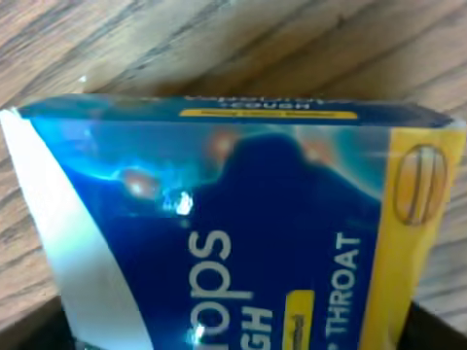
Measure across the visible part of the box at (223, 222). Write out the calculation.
Real size ≈ 7.2 cm
Edges: (35, 222), (439, 222)
Size in the image = 439 − 35 = 404 px
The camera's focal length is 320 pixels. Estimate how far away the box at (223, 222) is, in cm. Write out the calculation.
Depth = focal length × real size / size in the image = 320 × 7.2 / 404 = 5.7 cm
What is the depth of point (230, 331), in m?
0.062
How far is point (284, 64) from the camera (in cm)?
7.9
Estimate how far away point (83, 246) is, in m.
0.058
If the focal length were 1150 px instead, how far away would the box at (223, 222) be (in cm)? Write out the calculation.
Depth = focal length × real size / size in the image = 1150 × 7.2 / 404 = 20.5 cm
